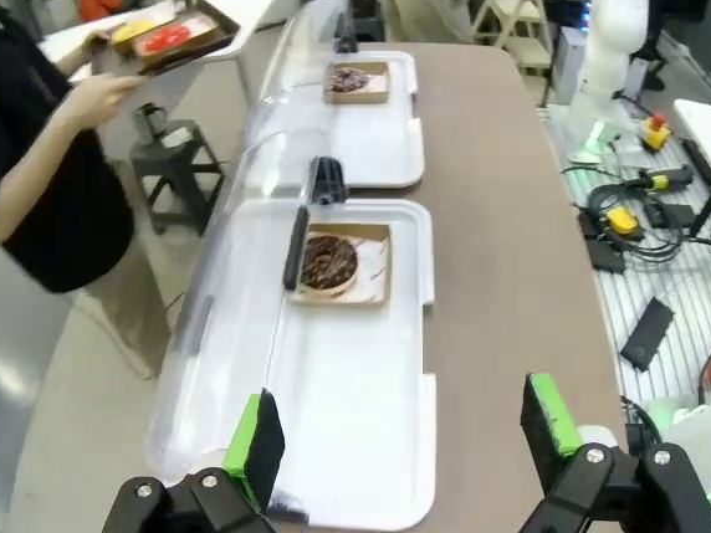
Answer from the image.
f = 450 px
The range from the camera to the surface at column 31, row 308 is 170.7 cm.
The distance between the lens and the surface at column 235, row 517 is 8.8 cm.
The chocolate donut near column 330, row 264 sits 60.0 cm from the camera.
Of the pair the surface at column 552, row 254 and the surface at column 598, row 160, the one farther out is the surface at column 598, row 160.
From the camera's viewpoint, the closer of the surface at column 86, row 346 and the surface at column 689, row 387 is the surface at column 689, row 387.
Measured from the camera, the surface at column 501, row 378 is 52.1 cm away.
